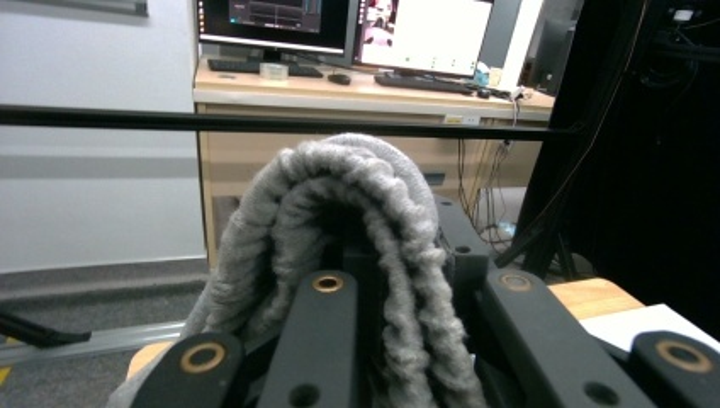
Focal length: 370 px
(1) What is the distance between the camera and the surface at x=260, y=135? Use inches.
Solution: Approximately 51.7 in.
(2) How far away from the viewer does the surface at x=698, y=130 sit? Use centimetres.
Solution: The camera is 122.0 cm from the surface at x=698, y=130.
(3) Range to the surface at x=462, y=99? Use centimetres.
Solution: About 153.1 cm from the camera.
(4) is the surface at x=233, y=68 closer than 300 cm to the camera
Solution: Yes
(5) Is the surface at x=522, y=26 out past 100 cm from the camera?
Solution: Yes
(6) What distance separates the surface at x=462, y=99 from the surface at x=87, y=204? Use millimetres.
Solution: Roughly 1433 mm in a straight line.
